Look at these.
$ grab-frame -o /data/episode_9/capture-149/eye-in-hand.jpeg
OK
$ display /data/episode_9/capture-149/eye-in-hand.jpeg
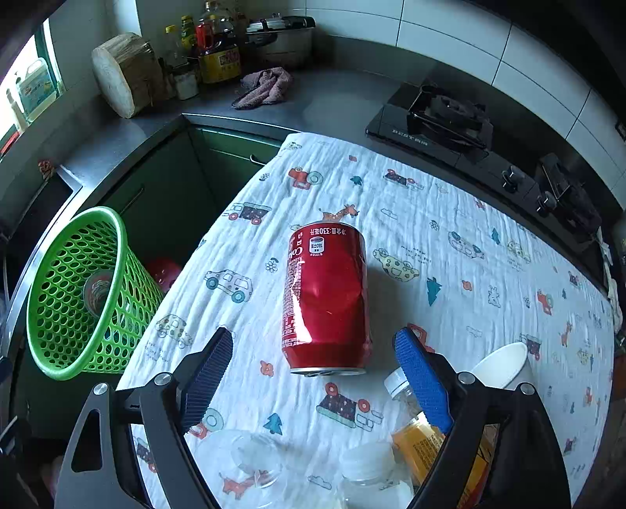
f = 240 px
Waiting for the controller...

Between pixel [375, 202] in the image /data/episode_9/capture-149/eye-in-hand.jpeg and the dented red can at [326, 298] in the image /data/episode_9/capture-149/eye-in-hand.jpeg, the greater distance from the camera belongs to pixel [375, 202] in the image /data/episode_9/capture-149/eye-in-hand.jpeg.
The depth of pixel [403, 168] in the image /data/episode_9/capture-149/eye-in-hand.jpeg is 31 cm.
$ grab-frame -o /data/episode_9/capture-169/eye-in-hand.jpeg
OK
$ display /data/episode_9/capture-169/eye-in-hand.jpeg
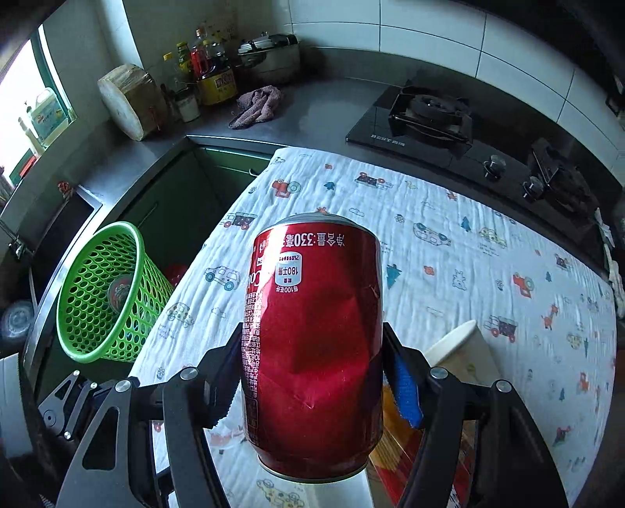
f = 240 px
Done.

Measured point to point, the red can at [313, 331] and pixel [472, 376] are 16 cm apart.
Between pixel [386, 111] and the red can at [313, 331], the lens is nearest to the red can at [313, 331].
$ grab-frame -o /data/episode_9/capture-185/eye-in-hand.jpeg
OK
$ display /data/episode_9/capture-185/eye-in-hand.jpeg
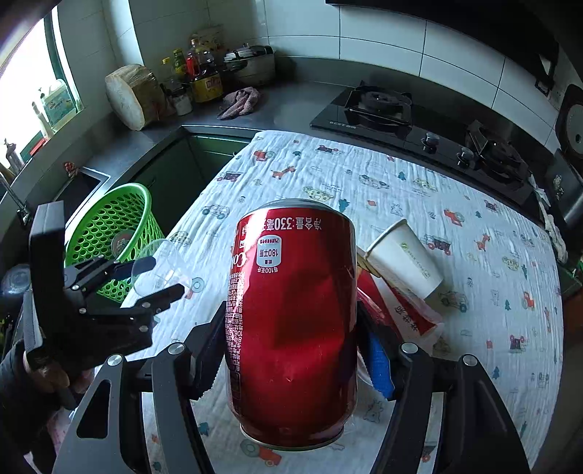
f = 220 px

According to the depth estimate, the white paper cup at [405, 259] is 21 cm from the camera.
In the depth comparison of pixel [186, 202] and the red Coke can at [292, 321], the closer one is the red Coke can at [292, 321].
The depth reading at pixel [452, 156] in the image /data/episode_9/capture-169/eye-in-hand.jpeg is 39 cm.
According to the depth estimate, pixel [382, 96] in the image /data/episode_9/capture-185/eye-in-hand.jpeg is 55 cm from the camera.
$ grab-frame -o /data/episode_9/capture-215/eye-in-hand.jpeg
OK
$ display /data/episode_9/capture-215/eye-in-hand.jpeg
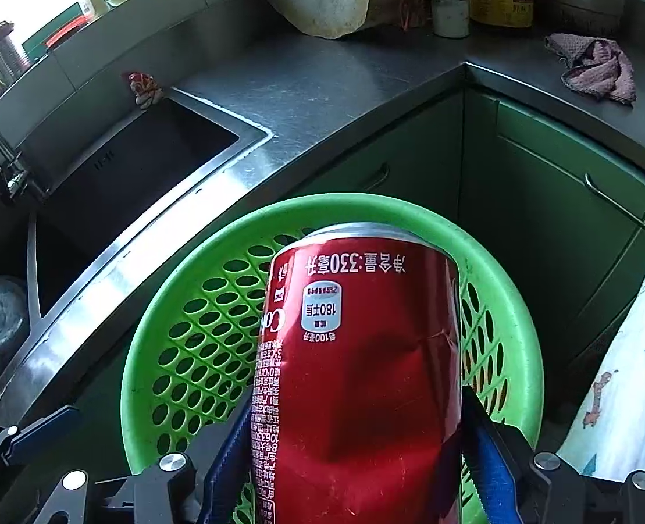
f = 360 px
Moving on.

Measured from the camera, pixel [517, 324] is 18 cm away.
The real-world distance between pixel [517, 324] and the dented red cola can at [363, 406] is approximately 14 cm.
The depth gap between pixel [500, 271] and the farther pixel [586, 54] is 17 cm.
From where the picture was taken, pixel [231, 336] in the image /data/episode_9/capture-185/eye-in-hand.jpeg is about 9 cm away.
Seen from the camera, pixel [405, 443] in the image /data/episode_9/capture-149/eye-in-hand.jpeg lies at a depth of 12 cm.
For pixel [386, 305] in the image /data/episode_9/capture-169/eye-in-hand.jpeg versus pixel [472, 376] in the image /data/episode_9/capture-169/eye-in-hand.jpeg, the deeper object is pixel [386, 305] in the image /data/episode_9/capture-169/eye-in-hand.jpeg.
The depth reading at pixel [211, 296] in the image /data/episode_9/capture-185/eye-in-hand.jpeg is 27 cm.
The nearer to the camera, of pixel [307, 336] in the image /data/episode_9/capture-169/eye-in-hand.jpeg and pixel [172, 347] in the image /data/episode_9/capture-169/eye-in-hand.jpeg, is pixel [307, 336] in the image /data/episode_9/capture-169/eye-in-hand.jpeg.
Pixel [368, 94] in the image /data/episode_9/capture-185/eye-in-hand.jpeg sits 54 cm from the camera.
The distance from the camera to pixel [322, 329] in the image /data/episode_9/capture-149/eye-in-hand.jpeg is 15 cm.
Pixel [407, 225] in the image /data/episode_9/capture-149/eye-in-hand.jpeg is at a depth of 26 cm.
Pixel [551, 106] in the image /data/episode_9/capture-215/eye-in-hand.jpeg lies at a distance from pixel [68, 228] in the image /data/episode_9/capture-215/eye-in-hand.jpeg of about 83 cm.
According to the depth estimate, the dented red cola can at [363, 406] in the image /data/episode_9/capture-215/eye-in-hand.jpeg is 8 cm from the camera.
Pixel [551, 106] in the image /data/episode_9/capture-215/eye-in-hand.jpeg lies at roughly 36 cm from the camera.
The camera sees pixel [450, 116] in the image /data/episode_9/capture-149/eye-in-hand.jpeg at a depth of 39 cm.
